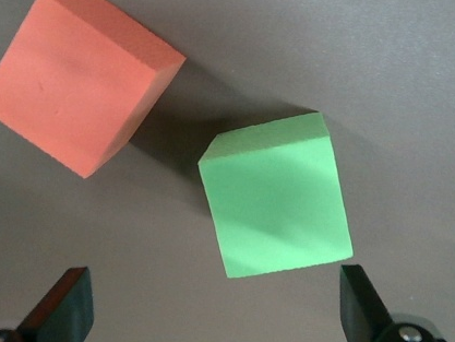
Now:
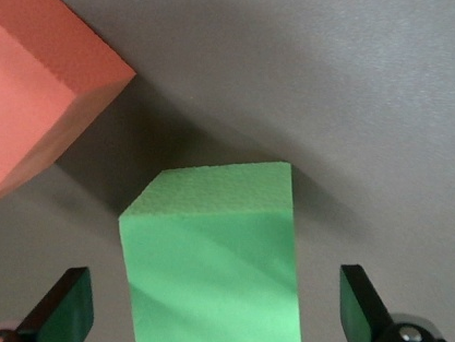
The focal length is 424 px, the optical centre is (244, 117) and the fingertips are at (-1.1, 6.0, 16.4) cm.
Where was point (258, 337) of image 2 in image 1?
[319, 237]
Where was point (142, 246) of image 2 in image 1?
[218, 181]
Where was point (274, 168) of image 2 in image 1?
[309, 117]
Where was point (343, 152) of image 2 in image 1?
[363, 97]
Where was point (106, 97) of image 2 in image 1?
[168, 78]
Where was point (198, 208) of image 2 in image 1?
[257, 147]
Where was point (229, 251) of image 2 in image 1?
[286, 175]
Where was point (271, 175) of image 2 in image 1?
[307, 121]
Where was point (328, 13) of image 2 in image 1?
out of view
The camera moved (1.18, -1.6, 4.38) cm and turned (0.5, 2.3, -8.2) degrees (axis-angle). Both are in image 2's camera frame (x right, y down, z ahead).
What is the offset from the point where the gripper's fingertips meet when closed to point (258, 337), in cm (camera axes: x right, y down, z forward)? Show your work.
In image 1: (319, 237)
Lens distortion: small
With the camera's turn undone = (319, 237) rotated by (-0.5, -2.3, 8.2) degrees = (284, 249)
Parallax in y = 249 - 337 = -88 px
Pixels from centre = 249 - 117 = 132 px
Depth = (focal length * move down - pixels from centre * move ahead) / parallax = (424 * (-1.6) - 132 * 4.38) / (-88) = (-678.4 - 578.16) / (-88) = -1256.56 / (-88) = 14.3 cm
Right of the camera = (x - centre x) * depth / focal length = (258 - 244) * 14.3 / 424 = 0.5 cm
Down from the camera = (y - centre y) * depth / focal length = (337 - 117) * 14.3 / 424 = 7.4 cm
Offset = (right, down, depth) - fingertips = (0.5, 7.4, 14.3) - (-1.1, 6.0, 16.4) = (1.6, 1.4, -2.1) cm
Between the fingers? maybe
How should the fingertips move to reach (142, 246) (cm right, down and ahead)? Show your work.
In image 1: (218, 181)
Lens distortion: small
With the camera's turn undone = (218, 181) rotated by (-0.5, -2.3, 8.2) degrees = (192, 179)
Parallax in y = 179 - 246 = -67 px
Pixels from centre = 179 - 117 = 62 px
Depth = (focal length * move down - pixels from centre * move ahead) / parallax = (424 * (-1.6) - 62 * 4.38) / (-67) = (-678.4 - 271.56) / (-67) = -949.96 / (-67) = 14.2 cm
Right of the camera = (x - centre x) * depth / focal length = (142 - 244) * 14.2 / 424 = -3.4 cm
Down from the camera = (y - centre y) * depth / focal length = (246 - 117) * 14.2 / 424 = 4.3 cm
Offset = (right, down, depth) - fingertips = (-3.4, 4.3, 14.2) - (-1.1, 6.0, 16.4) = (-2.3, -1.7, -2.2) cm
Between the fingers? no
